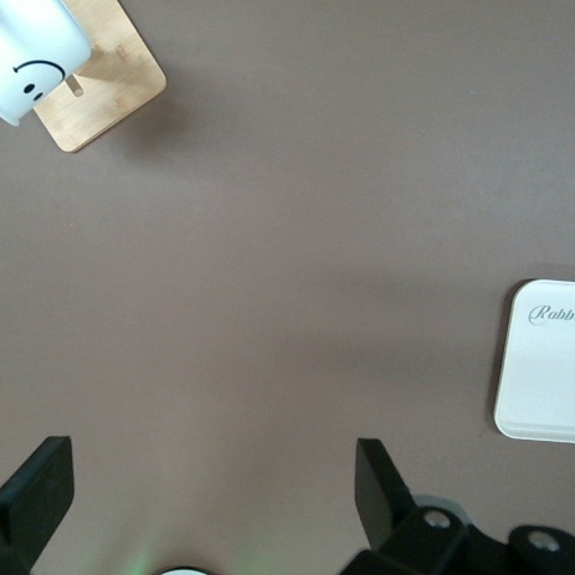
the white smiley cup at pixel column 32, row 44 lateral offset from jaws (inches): left: 5.4
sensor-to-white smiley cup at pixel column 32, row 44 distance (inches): 13.0
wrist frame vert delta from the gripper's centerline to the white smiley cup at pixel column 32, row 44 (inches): up: 8.3
